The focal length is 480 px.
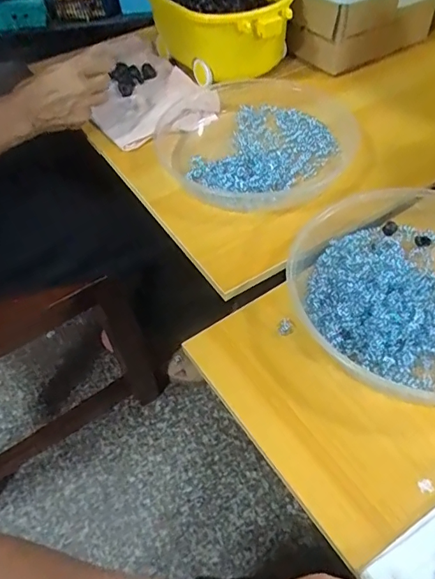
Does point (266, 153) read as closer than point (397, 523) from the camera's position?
No

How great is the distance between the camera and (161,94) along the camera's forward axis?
67.3 centimetres

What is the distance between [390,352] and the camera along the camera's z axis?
15.35 inches

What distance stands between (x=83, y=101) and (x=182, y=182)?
162mm

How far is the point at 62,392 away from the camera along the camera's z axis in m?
0.966

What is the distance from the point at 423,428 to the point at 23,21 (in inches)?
74.64

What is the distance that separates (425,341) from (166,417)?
25.20 inches

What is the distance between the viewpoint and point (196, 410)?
94.1 cm

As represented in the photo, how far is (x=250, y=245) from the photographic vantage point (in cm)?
49.7

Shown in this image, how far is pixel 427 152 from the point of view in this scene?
58.9cm

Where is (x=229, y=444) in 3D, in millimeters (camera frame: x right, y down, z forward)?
(23, 285, 896)

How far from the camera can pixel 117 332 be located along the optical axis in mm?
794

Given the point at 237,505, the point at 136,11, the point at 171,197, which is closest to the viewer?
the point at 171,197

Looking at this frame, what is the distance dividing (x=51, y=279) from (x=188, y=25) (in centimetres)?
38.0

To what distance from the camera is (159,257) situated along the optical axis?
68.0 cm

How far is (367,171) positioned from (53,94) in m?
0.366

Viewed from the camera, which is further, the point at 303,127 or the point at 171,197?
the point at 303,127

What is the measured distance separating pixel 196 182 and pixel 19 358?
67.9 centimetres

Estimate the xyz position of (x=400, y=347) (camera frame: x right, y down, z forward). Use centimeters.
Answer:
(14.8, 4.7, 39.0)

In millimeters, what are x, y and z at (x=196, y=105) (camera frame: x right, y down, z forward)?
(-28, -239, 619)

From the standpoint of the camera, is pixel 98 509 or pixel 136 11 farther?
pixel 136 11

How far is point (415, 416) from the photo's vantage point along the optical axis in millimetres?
376

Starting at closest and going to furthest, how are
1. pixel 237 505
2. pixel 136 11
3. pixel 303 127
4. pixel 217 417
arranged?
pixel 303 127 < pixel 237 505 < pixel 217 417 < pixel 136 11
